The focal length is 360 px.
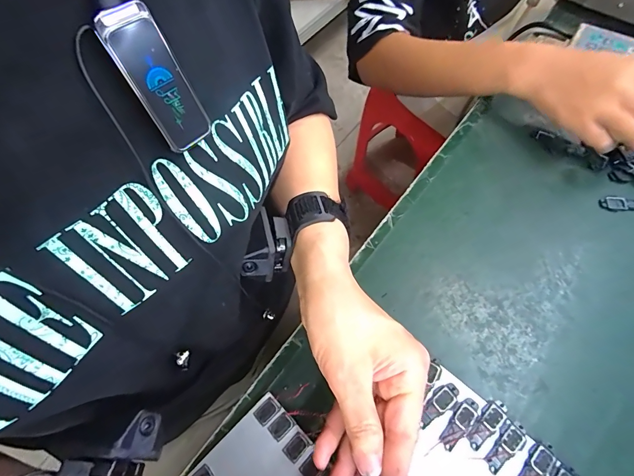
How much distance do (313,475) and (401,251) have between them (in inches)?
7.82

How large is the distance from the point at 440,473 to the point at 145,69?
31.1cm

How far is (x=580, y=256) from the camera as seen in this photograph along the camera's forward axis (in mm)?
317

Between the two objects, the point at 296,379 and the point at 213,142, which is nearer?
the point at 213,142

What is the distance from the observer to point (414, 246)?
0.345 meters

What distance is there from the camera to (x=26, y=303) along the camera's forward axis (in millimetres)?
170

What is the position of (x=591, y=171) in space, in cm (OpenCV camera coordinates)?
(28.7, -6.9, 35.8)

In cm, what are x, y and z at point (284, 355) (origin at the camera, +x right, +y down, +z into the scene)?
(-2.7, 10.0, 30.6)

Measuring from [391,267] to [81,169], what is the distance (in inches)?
9.94

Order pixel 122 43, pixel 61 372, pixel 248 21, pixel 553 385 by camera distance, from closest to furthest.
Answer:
pixel 122 43
pixel 61 372
pixel 248 21
pixel 553 385

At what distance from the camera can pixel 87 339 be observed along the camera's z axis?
19.7cm

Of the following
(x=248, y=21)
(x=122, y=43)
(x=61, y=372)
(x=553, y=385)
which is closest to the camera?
(x=122, y=43)

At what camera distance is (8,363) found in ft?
0.558

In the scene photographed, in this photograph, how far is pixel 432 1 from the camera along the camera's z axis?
0.585 metres

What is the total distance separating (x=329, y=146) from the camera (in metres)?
0.346

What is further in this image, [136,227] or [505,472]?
[505,472]

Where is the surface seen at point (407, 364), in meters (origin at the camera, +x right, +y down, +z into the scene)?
(0.055, 0.076, 0.213)

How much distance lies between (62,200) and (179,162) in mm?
59

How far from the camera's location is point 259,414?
0.271 meters

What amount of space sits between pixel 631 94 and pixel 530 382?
26.9 centimetres

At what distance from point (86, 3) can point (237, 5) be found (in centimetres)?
9.2

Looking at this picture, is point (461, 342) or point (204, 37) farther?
point (461, 342)

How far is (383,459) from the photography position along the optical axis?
0.206 m
